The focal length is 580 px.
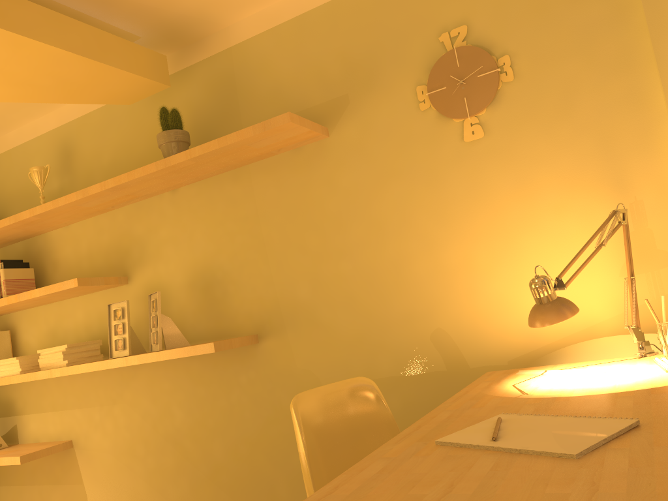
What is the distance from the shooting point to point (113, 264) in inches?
119

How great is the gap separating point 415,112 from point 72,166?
2.00 metres

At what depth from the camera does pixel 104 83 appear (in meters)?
2.51

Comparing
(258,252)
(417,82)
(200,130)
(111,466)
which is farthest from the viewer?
(111,466)

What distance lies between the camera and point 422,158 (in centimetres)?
223

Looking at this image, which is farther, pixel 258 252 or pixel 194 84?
pixel 194 84

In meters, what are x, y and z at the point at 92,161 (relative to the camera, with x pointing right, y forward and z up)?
(-1.30, 3.11, 0.48)

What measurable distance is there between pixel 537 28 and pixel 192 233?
1.72m

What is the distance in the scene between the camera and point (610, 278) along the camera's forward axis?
1.91m

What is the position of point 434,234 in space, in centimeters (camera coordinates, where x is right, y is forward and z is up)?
(38, 220, 6)

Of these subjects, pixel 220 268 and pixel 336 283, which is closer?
pixel 336 283

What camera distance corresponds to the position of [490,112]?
2109 millimetres

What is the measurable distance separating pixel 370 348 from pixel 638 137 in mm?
1217

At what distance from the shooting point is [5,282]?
10.0ft

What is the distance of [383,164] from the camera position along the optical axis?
7.57 ft

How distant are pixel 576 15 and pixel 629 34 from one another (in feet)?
0.60

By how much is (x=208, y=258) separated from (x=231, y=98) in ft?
2.46

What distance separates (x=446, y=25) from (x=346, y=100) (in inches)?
19.0

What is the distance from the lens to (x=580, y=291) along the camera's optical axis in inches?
77.0

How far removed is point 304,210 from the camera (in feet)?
8.13

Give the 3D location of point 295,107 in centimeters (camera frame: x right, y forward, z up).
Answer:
(-17, 251, 62)

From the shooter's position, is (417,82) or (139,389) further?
(139,389)

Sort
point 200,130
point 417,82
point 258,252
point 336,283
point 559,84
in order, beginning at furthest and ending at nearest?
1. point 200,130
2. point 258,252
3. point 336,283
4. point 417,82
5. point 559,84
